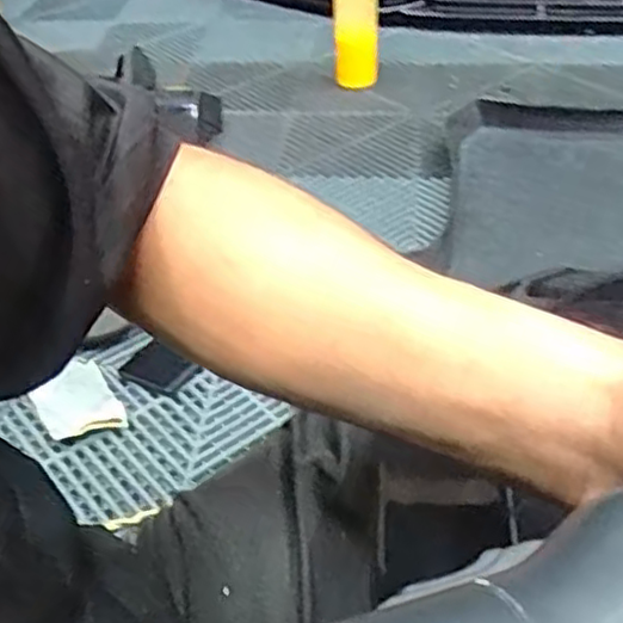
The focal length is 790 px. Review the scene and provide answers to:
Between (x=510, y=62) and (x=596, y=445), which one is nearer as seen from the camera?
(x=596, y=445)

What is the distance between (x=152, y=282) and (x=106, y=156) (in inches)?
1.99

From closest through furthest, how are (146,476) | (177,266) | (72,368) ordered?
(177,266) → (146,476) → (72,368)

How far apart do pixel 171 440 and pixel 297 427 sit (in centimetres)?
30.1

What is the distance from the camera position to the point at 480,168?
107.4cm

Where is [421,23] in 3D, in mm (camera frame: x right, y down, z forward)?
(205, -524, 1517)

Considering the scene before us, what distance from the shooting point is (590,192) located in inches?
40.52

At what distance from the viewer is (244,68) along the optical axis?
147.9cm

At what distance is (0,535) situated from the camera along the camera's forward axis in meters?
0.31

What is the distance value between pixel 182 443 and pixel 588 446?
0.57 metres

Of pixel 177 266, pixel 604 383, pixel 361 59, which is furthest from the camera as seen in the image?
pixel 361 59

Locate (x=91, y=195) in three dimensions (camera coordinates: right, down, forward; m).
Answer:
(-0.080, -0.042, 0.302)

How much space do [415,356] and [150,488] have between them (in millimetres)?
493

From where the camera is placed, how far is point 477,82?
134.9 centimetres

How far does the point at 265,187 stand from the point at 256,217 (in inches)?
0.85

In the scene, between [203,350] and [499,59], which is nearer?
[203,350]

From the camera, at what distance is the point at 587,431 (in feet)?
0.68

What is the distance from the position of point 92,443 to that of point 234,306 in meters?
0.47

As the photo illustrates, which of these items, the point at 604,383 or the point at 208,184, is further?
the point at 208,184

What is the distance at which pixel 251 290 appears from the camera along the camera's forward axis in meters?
0.30

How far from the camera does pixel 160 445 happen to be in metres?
0.73

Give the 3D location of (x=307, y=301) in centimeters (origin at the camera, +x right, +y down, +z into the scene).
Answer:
(-0.1, -0.3, 28.3)

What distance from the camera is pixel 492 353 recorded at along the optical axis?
0.23 meters
